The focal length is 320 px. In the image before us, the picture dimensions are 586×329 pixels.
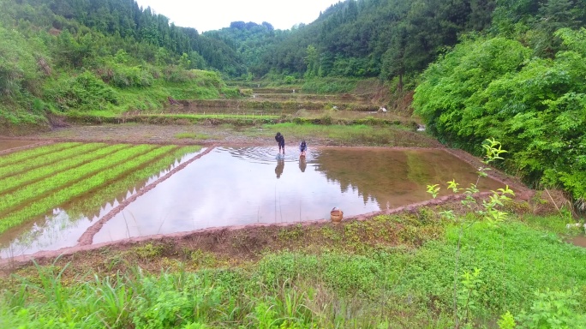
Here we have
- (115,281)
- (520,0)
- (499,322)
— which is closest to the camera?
(499,322)

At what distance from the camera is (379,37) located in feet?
183

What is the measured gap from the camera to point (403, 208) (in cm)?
959

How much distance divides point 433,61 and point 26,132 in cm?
3384

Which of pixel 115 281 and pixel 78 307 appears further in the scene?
pixel 115 281

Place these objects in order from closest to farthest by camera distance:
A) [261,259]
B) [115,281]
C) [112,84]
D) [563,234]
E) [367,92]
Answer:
[115,281] → [261,259] → [563,234] → [112,84] → [367,92]

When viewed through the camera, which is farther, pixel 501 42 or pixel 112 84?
pixel 112 84

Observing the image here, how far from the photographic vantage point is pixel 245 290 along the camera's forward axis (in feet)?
17.9

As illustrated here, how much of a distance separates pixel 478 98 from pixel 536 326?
579 inches

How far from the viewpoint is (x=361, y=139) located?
864 inches

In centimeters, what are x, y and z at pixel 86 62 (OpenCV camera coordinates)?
(-2428, -1191, 3791)

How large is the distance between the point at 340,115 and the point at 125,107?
23210 millimetres

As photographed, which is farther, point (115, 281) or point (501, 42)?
point (501, 42)

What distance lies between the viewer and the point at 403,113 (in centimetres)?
3362

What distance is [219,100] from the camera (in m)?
46.1

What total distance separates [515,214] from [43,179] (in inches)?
636

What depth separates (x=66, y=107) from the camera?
93.7 feet

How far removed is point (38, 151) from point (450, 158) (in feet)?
69.4

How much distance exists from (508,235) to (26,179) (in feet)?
51.6

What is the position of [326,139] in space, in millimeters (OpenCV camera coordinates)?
(2290, -1710, 21859)

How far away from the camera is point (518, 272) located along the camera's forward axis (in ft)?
21.0

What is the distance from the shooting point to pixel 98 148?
17.7 metres

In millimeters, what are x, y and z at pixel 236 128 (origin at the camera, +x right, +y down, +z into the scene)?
(-4653, -3019, 26781)
